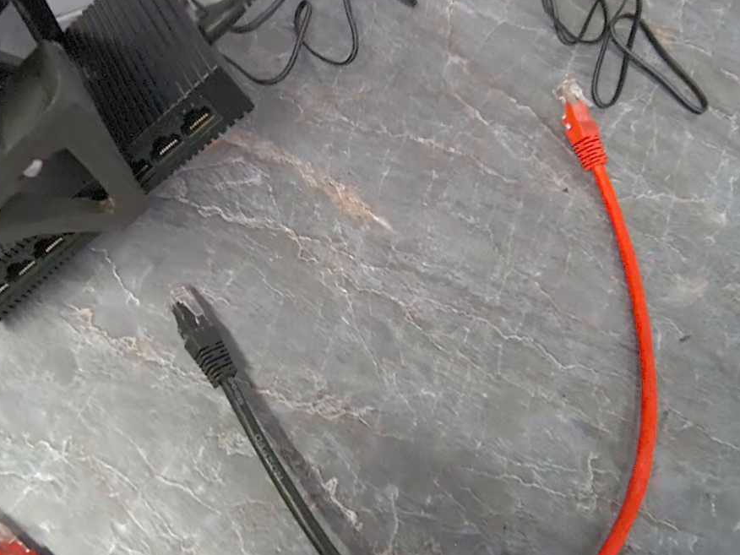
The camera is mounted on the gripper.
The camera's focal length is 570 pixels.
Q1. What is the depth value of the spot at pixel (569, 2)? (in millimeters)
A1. The camera is 344mm from the spot at pixel (569, 2).

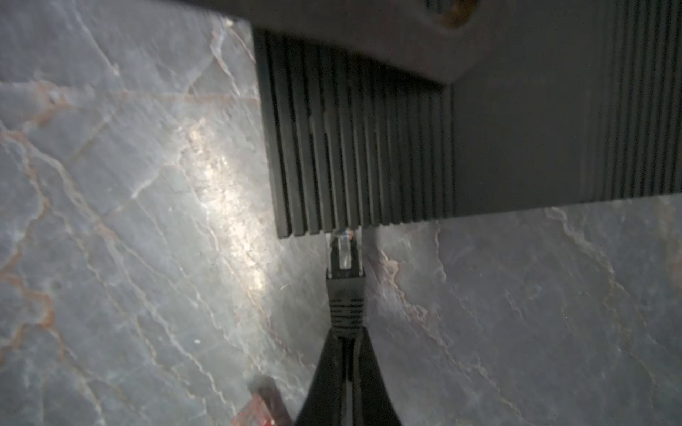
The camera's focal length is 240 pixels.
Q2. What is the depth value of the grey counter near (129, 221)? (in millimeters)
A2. The camera is 89mm from the grey counter near (129, 221).

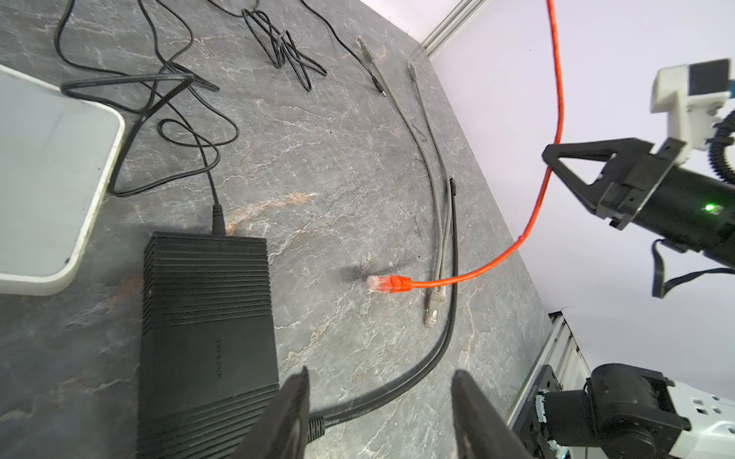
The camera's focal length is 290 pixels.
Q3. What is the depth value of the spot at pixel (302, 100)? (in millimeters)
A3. The camera is 338mm from the spot at pixel (302, 100).

